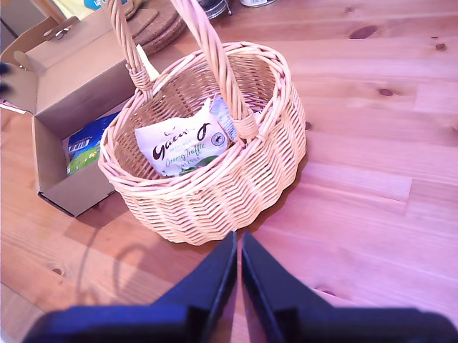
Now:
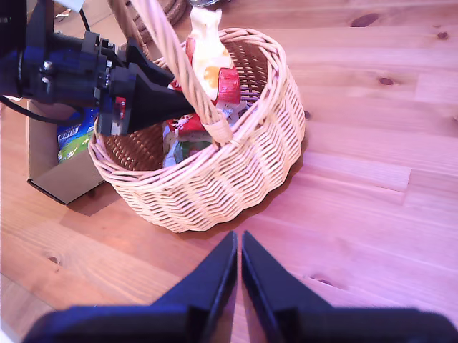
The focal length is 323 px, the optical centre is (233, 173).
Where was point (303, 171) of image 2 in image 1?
[305, 181]
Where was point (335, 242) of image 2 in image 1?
[339, 252]
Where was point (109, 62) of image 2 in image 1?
moved
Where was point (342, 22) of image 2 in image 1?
[341, 34]
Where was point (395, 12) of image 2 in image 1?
[393, 24]
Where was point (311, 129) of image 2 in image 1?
[313, 140]
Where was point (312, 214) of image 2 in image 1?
[315, 224]
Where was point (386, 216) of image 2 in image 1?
[389, 226]
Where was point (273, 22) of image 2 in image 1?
[273, 35]
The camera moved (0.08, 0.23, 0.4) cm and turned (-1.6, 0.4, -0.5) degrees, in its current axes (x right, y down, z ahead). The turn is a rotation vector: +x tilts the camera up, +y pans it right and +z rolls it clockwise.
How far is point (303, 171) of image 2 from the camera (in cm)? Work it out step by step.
Same point in image 1: (305, 181)
Lens distortion: small
Without the rotation = (305, 181) rotated by (1.6, -0.4, 0.5) degrees = (303, 173)
Disparity in y = 173 - 171 = 2 px, too small to triangulate
Depth by eye ~ 36.7 cm
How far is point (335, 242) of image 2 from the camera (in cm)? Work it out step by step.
Same point in image 1: (339, 252)
Lens distortion: small
Without the rotation = (339, 252) rotated by (1.6, -0.4, 0.5) degrees = (335, 243)
Disparity in y = 243 - 242 = 1 px, too small to triangulate
Depth by eye ~ 31.0 cm
